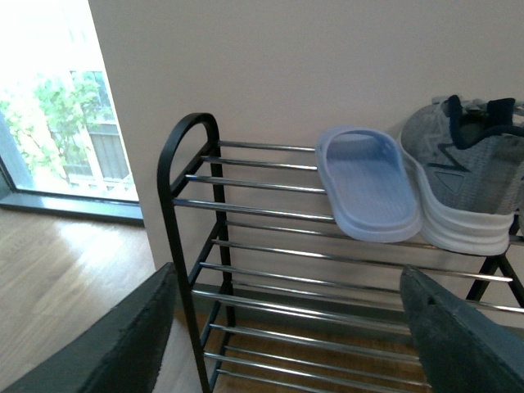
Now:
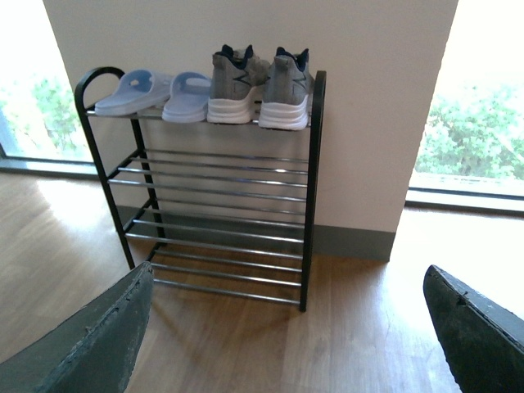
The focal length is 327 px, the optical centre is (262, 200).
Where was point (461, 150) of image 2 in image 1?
hidden
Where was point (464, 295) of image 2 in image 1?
on the gripper
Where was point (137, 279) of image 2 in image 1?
on the gripper
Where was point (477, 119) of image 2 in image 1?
hidden
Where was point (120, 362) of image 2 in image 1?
on the gripper
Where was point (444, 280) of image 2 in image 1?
on the gripper
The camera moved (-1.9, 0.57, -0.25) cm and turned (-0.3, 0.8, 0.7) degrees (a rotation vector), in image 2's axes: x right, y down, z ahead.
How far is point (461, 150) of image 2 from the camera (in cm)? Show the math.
Match in image 1: hidden, so can't triangulate
Estimated depth ≈ 118.0 cm
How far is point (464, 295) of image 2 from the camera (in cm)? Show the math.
Match in image 1: it moves with the camera, so can't triangulate
Estimated depth ≈ 8.3 cm
